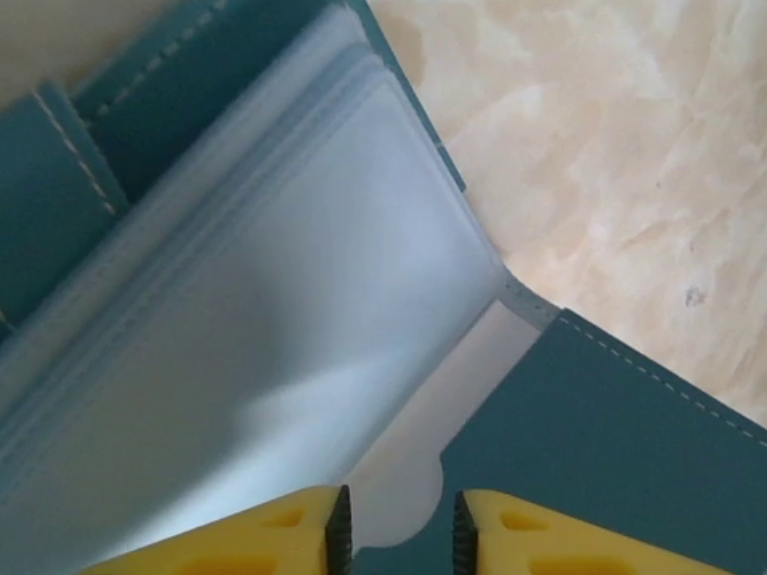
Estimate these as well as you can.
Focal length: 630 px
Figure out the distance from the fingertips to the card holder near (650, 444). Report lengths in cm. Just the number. 5.4
